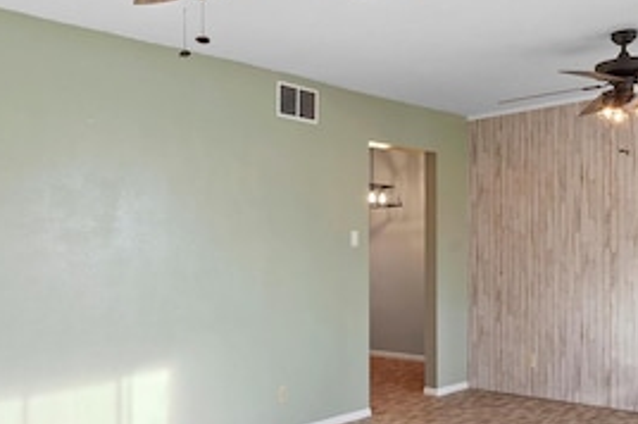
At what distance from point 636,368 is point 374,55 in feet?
11.4

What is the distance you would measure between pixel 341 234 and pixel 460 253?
1858mm

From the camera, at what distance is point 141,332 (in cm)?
435

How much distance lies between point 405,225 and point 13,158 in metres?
5.83

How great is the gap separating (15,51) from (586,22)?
321 centimetres

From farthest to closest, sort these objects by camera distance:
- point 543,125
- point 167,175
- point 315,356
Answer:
point 543,125 → point 315,356 → point 167,175

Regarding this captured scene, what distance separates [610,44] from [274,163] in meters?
2.34

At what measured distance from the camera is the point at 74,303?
4029 mm

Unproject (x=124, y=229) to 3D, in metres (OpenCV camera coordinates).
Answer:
(-1.19, 0.11, 4.31)

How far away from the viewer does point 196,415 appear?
4631mm

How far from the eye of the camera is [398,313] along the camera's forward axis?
896cm

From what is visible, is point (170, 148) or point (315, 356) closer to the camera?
point (170, 148)

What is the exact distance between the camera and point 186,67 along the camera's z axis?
4720mm

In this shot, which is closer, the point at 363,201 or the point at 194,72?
the point at 194,72

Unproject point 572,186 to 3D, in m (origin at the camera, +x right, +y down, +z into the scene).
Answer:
(2.23, -0.21, 6.58)

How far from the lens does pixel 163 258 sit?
14.8 feet

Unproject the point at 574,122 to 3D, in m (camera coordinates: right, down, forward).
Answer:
(2.24, -0.78, 6.58)

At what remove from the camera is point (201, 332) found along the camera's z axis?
15.4ft

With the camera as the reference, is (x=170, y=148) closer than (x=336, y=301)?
Yes

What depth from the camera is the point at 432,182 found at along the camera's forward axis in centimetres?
696

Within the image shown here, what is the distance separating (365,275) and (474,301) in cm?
171

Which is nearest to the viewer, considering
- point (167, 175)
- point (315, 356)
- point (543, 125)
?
point (167, 175)

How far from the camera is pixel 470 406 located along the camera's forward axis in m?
6.34
